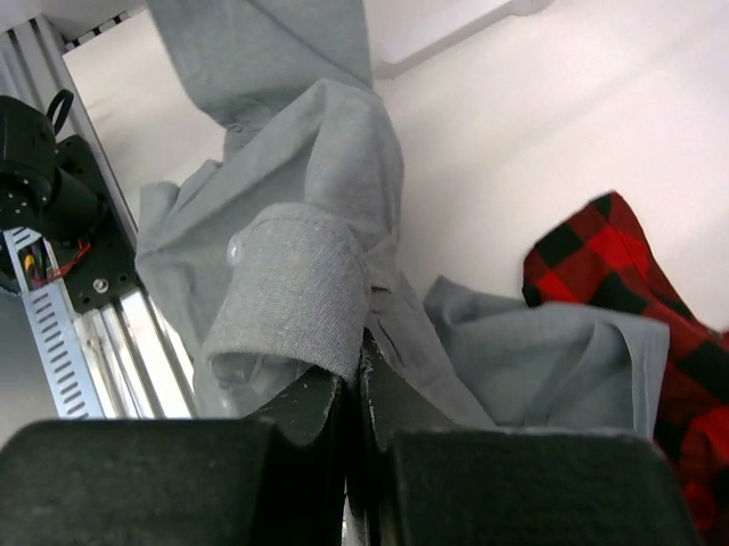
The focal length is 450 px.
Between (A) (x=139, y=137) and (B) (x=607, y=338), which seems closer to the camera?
(B) (x=607, y=338)

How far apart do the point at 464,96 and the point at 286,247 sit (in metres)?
0.378

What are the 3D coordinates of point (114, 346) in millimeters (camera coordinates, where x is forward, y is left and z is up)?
(411, 232, -65)

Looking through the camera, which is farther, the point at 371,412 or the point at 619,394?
the point at 619,394

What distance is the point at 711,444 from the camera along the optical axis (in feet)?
0.989

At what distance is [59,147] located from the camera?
478 mm

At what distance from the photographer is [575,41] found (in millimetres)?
445

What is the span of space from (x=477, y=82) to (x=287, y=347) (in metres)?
0.418

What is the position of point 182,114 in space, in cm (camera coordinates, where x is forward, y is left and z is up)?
(48.0, 19.7, 17.6)

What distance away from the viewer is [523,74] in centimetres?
44.1

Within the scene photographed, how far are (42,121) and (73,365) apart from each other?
216 millimetres

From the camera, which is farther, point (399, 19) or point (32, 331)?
point (399, 19)

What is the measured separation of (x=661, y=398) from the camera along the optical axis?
333mm

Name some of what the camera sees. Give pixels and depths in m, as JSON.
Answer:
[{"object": "shirt", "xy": [302, 284], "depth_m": 0.120}]

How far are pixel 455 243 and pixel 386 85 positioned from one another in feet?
0.612

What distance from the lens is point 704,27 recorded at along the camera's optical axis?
1.412ft

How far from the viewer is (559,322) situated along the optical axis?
1.029 ft

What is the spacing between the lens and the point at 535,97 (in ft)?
1.416
